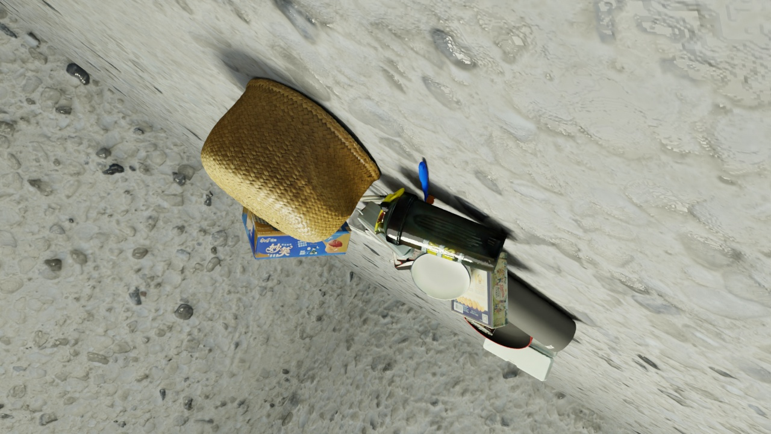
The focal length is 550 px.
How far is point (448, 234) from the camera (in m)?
0.91
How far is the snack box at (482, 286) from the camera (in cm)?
109.7
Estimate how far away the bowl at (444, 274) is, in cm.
108.4
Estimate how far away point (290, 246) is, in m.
1.18
